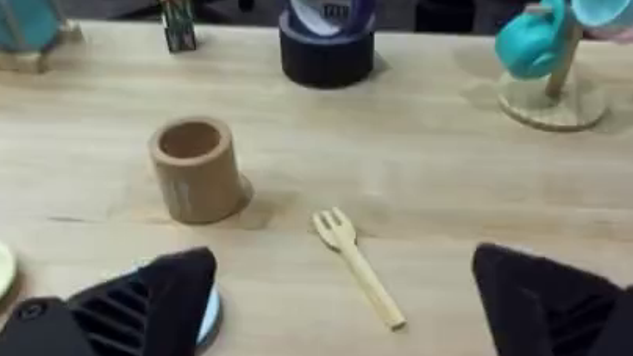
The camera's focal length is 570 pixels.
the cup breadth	2 inches
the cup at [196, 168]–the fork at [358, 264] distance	5 inches
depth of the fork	15 inches
